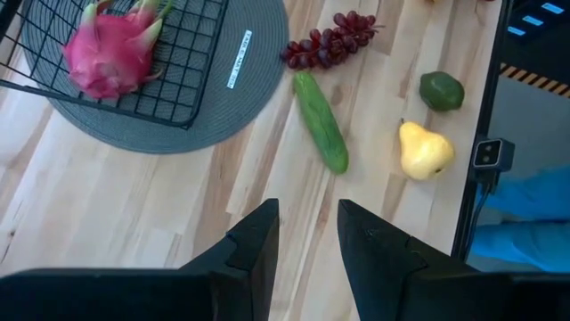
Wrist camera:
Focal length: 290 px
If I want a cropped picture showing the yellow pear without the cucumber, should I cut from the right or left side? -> left
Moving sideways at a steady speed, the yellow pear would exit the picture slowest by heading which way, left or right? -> left
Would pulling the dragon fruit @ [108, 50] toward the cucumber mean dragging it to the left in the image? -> no
